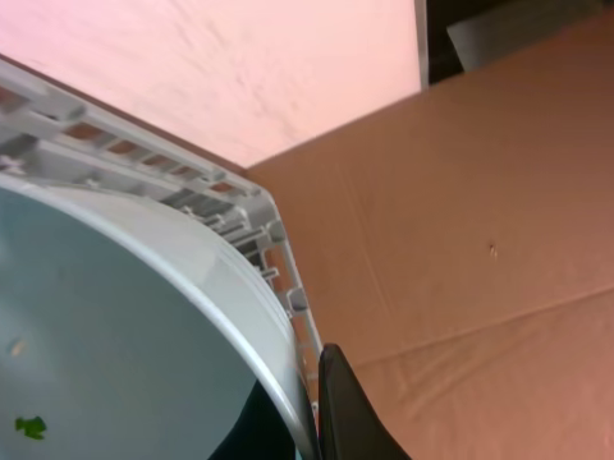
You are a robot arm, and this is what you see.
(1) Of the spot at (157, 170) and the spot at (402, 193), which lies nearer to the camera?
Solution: the spot at (157, 170)
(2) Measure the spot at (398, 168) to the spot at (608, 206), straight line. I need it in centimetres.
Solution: around 32.5 cm
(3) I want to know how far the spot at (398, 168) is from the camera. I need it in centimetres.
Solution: around 72.2 cm
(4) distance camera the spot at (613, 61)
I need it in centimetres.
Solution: around 62.1 cm
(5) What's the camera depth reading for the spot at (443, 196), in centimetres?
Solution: around 69.9 cm
